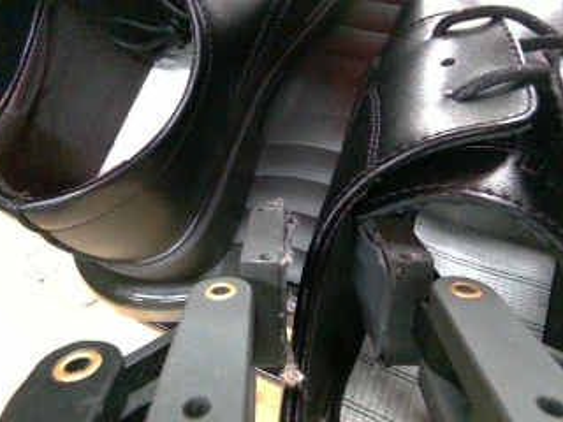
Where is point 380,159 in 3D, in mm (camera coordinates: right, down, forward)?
(22, -11, 83)

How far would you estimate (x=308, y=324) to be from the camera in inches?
3.44

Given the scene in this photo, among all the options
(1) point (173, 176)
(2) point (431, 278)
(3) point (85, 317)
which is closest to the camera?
(2) point (431, 278)

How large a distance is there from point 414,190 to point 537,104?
0.029 meters

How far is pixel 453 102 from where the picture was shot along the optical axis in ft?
0.268

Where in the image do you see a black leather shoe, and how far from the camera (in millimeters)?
[461, 132], 76 millimeters

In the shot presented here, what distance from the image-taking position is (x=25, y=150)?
15.6 cm

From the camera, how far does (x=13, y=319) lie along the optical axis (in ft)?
1.015

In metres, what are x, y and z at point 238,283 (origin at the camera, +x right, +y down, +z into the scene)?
(-0.008, 0.014, 0.075)

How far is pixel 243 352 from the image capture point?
0.058 meters

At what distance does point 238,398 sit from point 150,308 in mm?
151

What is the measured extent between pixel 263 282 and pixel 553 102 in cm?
6.9

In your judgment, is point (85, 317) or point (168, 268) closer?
point (168, 268)

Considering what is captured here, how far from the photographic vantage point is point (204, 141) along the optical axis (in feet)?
0.496

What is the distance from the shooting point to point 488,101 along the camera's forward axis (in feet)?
0.259

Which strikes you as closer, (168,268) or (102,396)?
(102,396)

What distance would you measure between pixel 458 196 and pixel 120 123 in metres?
0.186

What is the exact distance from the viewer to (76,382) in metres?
0.054
